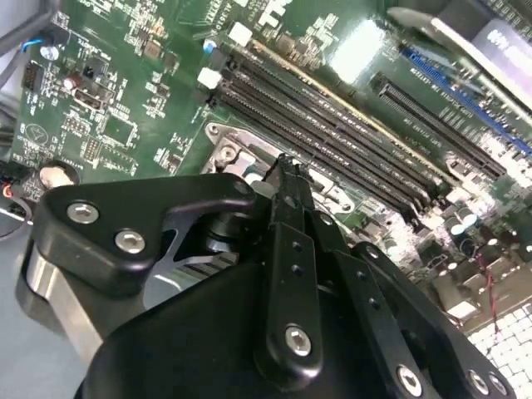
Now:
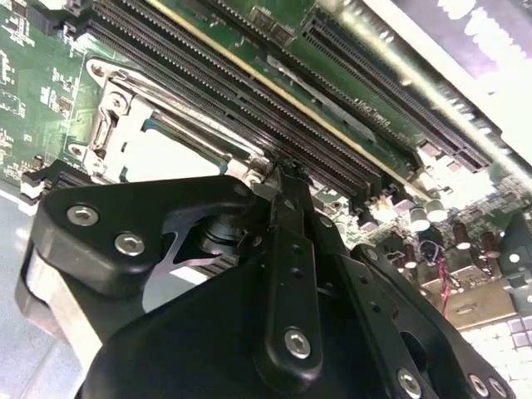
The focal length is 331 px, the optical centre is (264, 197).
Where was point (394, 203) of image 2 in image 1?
[442, 210]
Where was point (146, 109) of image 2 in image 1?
[250, 157]
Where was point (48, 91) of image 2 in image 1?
[163, 151]
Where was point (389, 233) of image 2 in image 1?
[430, 241]
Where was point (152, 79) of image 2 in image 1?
[257, 134]
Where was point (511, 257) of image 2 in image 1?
[527, 248]
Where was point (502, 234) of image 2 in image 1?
[514, 233]
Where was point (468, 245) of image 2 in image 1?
[495, 241]
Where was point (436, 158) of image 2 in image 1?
[464, 175]
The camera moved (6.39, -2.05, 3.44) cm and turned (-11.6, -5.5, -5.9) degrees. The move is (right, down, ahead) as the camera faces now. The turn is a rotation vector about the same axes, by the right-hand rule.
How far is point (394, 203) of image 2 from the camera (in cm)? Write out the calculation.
Match in image 1: (442, 210)
Lens distortion: small
Without the rotation = (442, 210) rotated by (11.6, 5.5, 5.9) degrees = (488, 163)
Shift in x = 488 - 394 = 94 px
Pixels from centre = 488 - 264 = 224 px
Depth = (focal length · move right - pixels from centre · move ahead) / shift = (331 · 6.39 - 224 · 3.44) / 94 = (2115.09 - 770.56) / 94 = 1344.53 / 94 = 14.3 cm
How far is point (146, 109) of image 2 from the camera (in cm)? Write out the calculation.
Match in image 1: (250, 157)
Lens distortion: small
Without the rotation = (250, 157) rotated by (11.6, 5.5, 5.9) degrees = (290, 87)
Shift in x = 290 - 146 = 144 px
Pixels from centre = 290 - 264 = 26 px
Depth = (focal length · move right - pixels from centre · move ahead) / shift = (331 · 6.39 - 26 · 3.44) / 144 = (2115.09 - 89.44) / 144 = 2025.65 / 144 = 14.1 cm
